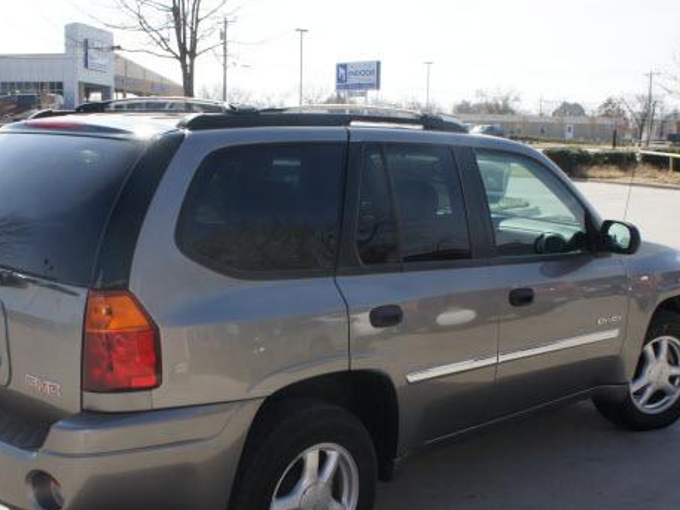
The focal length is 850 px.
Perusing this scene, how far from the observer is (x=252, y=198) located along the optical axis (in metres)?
3.03

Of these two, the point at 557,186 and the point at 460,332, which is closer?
the point at 460,332

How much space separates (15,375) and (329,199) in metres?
1.32

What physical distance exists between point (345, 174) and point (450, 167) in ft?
2.12

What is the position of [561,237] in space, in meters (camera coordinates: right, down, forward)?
(1.11, -0.09, 4.34)

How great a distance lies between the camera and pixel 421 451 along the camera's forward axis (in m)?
3.66

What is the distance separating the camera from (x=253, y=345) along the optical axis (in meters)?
2.86

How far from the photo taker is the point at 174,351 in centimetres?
269

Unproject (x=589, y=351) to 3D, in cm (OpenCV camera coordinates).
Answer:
(127, 50, 440)

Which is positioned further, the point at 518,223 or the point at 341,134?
the point at 518,223

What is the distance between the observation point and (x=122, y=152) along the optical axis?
289 centimetres

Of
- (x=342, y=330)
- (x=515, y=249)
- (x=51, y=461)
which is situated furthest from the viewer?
(x=515, y=249)

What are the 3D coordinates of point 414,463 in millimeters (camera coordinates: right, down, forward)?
(396, 1110, 4506)

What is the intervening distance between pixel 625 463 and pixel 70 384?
10.4 ft

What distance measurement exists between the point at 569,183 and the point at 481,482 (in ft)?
5.24

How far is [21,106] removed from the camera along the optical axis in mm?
17876

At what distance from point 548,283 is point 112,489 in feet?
7.60

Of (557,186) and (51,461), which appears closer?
(51,461)

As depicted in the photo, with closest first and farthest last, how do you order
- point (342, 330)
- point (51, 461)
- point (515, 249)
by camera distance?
point (51, 461) → point (342, 330) → point (515, 249)

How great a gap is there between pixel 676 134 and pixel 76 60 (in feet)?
166

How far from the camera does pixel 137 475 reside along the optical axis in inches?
104

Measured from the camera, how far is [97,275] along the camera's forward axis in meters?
2.65

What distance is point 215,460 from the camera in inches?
110
